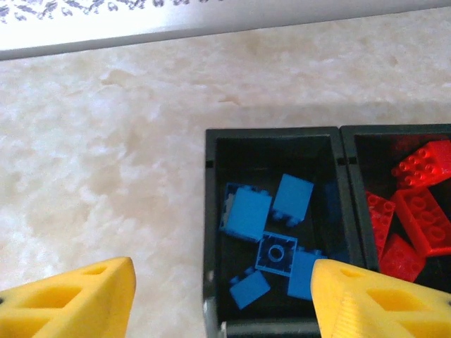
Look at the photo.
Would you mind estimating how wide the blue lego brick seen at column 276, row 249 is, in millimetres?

30 millimetres

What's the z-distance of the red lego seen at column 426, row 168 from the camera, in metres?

0.26 metres

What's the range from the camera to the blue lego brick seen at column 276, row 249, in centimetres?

25 centimetres

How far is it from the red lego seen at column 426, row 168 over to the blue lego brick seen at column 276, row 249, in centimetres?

16 centimetres

